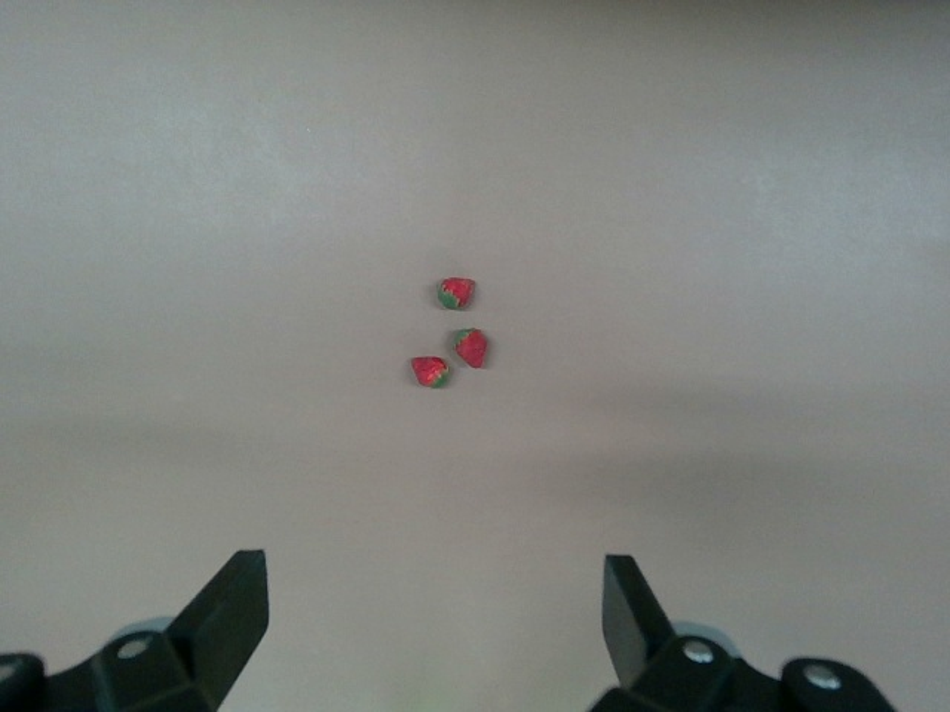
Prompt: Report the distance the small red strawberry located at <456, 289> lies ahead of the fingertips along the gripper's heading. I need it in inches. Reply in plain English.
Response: About 16.2 inches.

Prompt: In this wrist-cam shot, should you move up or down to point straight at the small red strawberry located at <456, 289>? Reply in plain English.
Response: Shift up, then it points at the small red strawberry located at <456, 289>.

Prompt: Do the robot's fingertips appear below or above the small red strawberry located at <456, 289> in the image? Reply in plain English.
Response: In the image, the robot's fingertips are below the small red strawberry located at <456, 289>.

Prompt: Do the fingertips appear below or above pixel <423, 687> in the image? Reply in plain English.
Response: The fingertips appear above pixel <423, 687> in the image.

